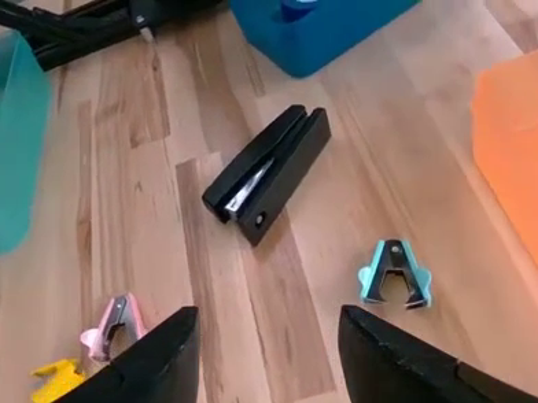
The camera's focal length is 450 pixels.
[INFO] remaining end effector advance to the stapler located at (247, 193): 24.6 cm
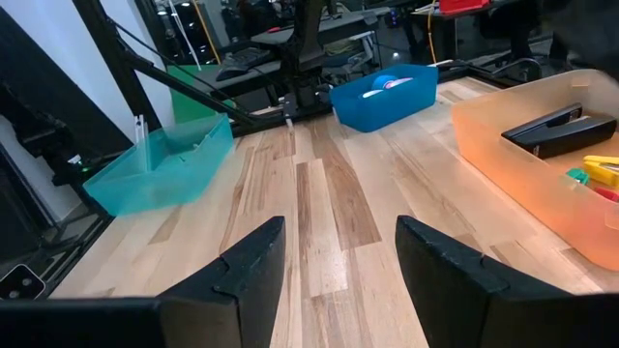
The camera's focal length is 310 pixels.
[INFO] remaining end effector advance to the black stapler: 26.2 cm
